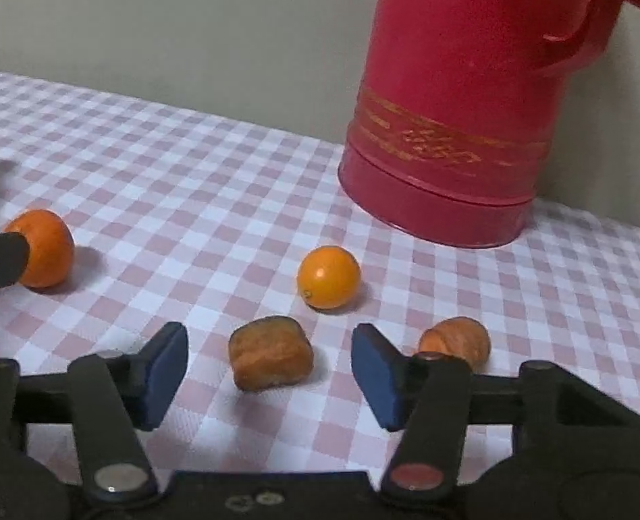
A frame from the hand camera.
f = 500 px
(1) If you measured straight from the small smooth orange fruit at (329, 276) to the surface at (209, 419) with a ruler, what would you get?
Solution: I'd say 9.1 centimetres.
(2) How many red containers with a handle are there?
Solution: There is one red container with a handle.
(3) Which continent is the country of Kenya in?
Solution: Kenya is in Africa.
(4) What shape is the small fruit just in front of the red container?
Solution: Round, like a ball
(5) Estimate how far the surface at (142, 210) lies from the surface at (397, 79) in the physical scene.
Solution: Around 18.2 centimetres.
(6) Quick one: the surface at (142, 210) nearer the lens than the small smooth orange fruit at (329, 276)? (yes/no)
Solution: no
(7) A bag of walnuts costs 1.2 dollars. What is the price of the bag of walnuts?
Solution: 1.2 dollars
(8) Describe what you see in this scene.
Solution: A dark gripper with two open jaws is over a table covered with a checked cloth. A few small items, some orange and some brown, are spread out on the cloth. A red container with gold decoration stands behind them near a plain wall.
